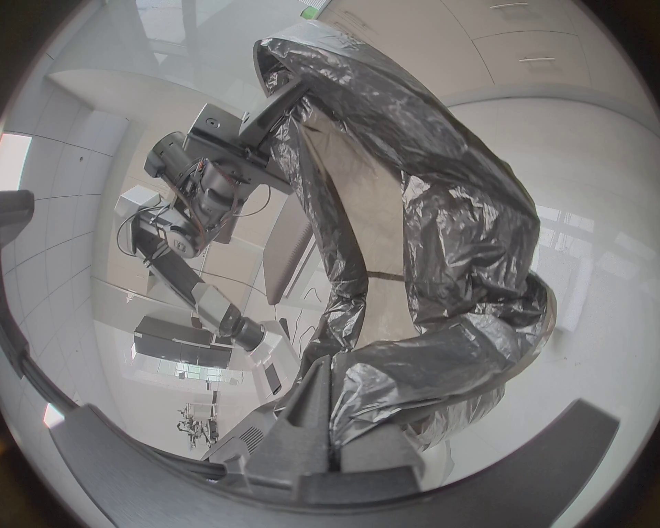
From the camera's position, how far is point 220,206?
163 mm

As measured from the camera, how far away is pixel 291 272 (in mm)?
486

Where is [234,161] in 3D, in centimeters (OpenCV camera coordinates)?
(-7.5, -8.0, 11.8)

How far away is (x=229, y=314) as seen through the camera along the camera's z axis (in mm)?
413

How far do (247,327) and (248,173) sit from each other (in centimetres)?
42.1

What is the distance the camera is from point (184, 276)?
14.05 inches

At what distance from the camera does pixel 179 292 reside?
343mm

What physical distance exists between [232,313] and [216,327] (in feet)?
0.176

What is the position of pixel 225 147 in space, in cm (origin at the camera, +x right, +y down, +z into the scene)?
(-7.8, -8.7, 10.6)

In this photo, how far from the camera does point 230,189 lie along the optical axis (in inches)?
5.87

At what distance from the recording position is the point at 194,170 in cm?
15.3

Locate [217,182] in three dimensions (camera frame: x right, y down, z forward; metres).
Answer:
(-0.112, -0.081, 0.149)

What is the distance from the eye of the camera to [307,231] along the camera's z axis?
0.455 m

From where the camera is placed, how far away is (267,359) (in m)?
0.417
